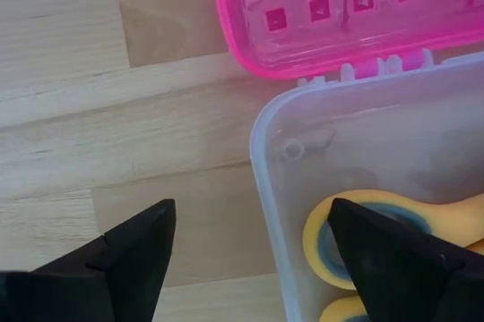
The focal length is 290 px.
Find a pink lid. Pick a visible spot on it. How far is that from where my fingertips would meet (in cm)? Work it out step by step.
Where the fingertips would meet: pixel (251, 214), depth ≈ 11.0 cm
Pink lid: pixel (292, 37), depth ≈ 10.7 cm
Forward = object depth - fingertip depth = 10.7 - 11.0 = -0.3 cm
Right of the fingertips ≈ 1.5 cm
Down from the fingertips ≈ -6.6 cm
Distance = sqrt(forward^2 + right^2 + down^2) = sqrt((-0.3)^2 + 1.5^2 + (-6.6)^2) = 6.8 cm
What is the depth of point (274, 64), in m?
0.11
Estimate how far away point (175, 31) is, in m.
0.11
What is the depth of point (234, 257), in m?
0.12
